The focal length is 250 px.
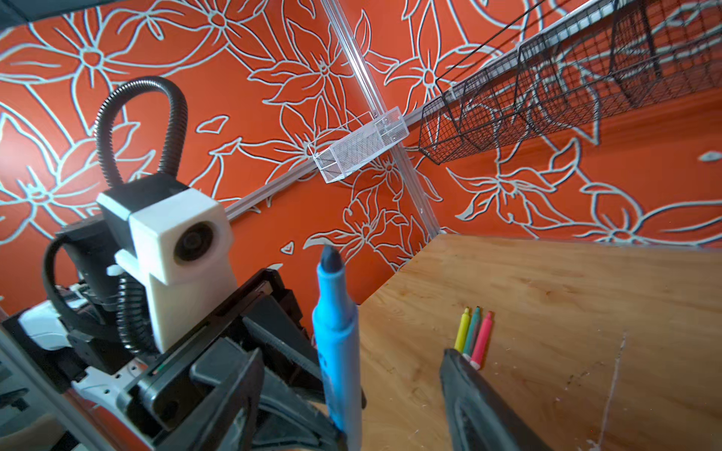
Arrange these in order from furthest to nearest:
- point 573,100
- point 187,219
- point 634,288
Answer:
point 573,100, point 634,288, point 187,219

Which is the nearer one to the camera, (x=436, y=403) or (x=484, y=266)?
(x=436, y=403)

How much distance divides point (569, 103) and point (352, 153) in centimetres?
45.0

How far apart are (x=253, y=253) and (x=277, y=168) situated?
0.772 feet

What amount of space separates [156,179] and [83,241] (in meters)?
0.11

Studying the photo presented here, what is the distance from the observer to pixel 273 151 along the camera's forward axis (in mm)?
728

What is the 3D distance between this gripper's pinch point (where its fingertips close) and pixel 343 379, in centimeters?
0.9

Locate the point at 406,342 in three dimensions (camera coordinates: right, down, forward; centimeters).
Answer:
(11.7, 25.6, 55.2)

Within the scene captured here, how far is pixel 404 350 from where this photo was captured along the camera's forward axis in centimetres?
53.6

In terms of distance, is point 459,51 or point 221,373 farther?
point 459,51

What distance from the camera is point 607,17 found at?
0.37m

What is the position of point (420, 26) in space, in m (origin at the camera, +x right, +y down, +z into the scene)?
(0.165, -0.437, 0.615)

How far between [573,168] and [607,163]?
52mm

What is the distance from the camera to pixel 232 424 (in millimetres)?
62

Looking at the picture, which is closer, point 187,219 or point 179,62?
point 187,219

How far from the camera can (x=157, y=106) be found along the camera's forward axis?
24.19 inches

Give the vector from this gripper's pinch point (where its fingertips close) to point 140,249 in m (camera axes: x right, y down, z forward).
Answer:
(-0.088, -0.038, 0.012)

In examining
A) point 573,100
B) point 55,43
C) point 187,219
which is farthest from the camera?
point 55,43

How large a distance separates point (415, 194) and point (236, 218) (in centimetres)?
60.1

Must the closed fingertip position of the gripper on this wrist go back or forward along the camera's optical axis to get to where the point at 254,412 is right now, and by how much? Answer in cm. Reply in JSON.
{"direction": "back", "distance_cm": 2.0}

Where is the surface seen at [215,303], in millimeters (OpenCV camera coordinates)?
(-88, 51, 163)

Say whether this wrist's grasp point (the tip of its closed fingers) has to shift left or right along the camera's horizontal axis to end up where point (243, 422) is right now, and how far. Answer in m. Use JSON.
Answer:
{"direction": "left", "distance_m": 0.028}

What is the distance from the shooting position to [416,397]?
1.419 ft

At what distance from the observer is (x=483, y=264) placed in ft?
2.11

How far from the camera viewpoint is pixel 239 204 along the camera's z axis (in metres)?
0.67

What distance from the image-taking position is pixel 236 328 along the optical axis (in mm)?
154

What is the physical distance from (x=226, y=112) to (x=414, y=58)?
51.7cm
